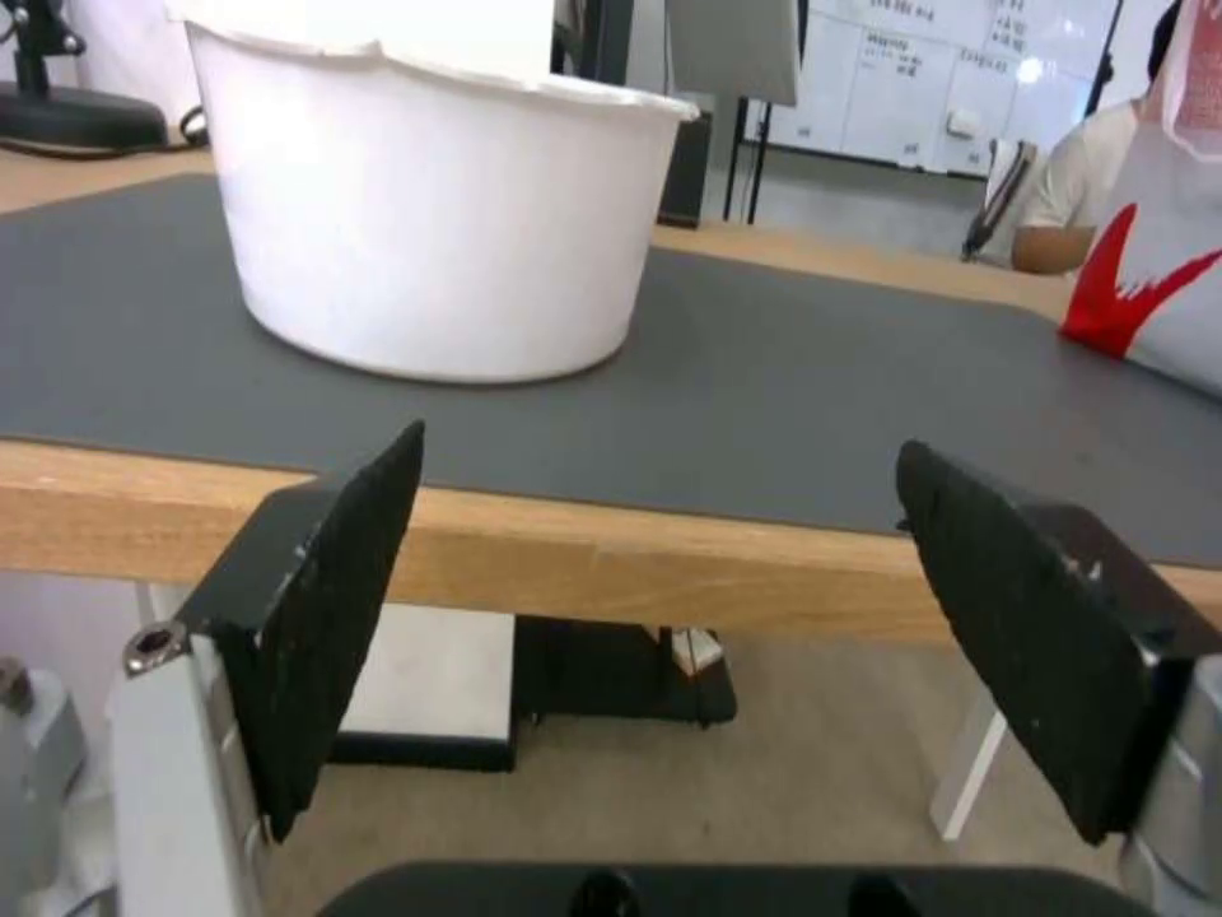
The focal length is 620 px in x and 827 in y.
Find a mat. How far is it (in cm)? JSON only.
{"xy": [789, 395], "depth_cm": 31.9}
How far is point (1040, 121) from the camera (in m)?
2.967
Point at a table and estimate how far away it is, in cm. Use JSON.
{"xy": [611, 562], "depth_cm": 20.4}
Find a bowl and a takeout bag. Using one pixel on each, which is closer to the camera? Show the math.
Bowl: pixel (434, 217), depth ≈ 22.8 cm
Takeout bag: pixel (1165, 293), depth ≈ 45.0 cm
Comparison: 22.8 < 45.0
Answer: bowl
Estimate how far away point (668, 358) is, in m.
0.338
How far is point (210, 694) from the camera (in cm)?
7.2
